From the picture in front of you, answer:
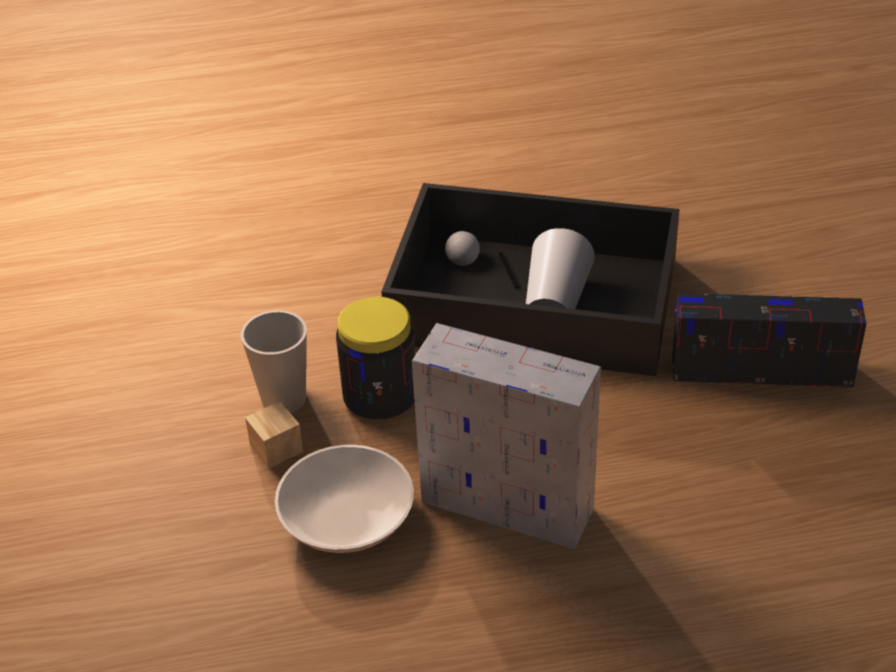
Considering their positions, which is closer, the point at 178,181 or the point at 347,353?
the point at 347,353

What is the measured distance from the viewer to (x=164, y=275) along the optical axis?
1.74 m

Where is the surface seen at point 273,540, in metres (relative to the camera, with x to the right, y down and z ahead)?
(-0.170, 0.198, 1.433)

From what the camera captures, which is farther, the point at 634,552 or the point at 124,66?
the point at 124,66

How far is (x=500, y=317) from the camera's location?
1.57 metres

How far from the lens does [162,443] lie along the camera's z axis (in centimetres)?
153.5

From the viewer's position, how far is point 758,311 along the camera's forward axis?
152.0 cm

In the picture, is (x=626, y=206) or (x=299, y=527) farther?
(x=626, y=206)

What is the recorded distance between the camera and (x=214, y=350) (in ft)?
5.38

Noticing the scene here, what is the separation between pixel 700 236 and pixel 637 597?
1.794ft

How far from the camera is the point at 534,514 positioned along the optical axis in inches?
55.17

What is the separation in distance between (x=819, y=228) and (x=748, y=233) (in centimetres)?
8.5

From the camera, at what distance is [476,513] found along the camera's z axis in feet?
4.71

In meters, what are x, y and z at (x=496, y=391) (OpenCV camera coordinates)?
(0.043, 0.049, 1.313)

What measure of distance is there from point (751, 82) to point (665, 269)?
1.693ft

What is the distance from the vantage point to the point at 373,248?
5.787 feet

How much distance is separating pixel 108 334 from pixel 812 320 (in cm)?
77.2
